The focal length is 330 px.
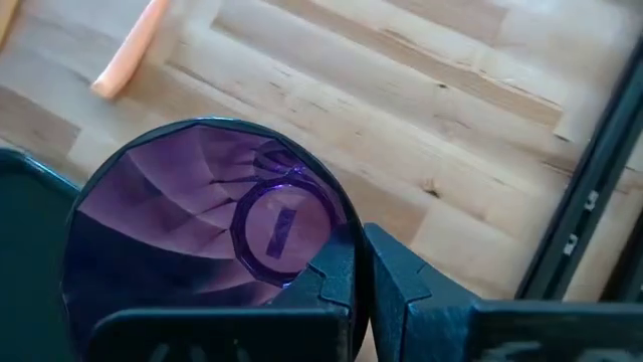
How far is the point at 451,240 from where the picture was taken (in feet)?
0.84

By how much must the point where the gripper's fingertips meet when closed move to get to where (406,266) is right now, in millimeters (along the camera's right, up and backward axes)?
(8, -1, 36)

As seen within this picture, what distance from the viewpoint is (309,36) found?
0.936 feet

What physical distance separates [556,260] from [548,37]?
0.18 m

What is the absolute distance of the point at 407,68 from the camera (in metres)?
0.27

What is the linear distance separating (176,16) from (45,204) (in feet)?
0.69

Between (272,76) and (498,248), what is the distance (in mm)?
234

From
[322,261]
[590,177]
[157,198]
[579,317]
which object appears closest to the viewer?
[579,317]

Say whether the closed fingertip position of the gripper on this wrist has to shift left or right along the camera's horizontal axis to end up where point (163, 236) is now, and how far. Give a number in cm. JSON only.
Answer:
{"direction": "left", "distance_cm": 6.9}

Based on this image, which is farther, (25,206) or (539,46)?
(25,206)

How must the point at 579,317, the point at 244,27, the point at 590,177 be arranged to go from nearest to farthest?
the point at 579,317
the point at 590,177
the point at 244,27

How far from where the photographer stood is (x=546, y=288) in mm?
237

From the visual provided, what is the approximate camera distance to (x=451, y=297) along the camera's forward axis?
6.1 centimetres

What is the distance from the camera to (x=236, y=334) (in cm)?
3.5

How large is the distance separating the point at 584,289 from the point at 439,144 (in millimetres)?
148

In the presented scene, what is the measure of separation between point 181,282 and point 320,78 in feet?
0.70

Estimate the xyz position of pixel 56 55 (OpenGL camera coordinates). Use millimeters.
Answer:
(-259, 122, -311)

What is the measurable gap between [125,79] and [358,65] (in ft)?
0.69

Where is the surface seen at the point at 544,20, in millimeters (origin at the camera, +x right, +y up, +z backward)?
(179, 132, -264)

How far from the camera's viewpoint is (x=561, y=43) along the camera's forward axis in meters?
0.26

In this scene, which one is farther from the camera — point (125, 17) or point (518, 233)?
point (125, 17)

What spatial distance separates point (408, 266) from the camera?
0.07 metres

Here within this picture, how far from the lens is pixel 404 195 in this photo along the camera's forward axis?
0.26 m

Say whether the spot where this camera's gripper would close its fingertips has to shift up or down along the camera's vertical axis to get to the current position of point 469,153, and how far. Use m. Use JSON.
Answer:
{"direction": "up", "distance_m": 0.042}

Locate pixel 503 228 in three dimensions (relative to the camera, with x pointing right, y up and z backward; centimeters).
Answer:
(13.9, -3.6, -25.3)

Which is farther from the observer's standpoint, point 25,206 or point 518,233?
point 25,206

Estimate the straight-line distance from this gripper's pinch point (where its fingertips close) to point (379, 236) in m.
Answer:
0.02
